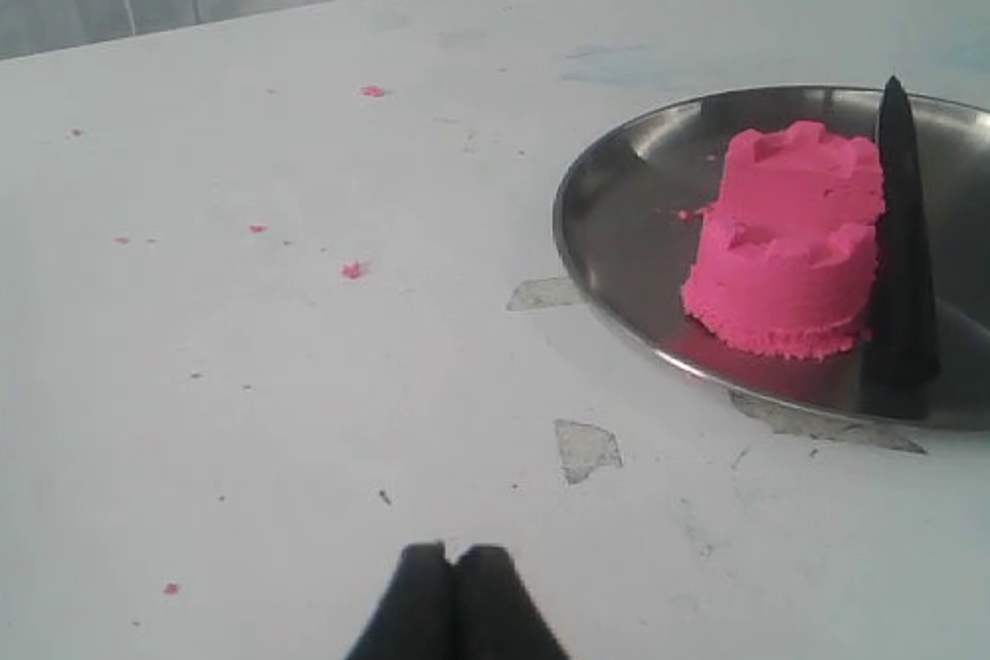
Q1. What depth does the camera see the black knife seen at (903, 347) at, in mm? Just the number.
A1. 373

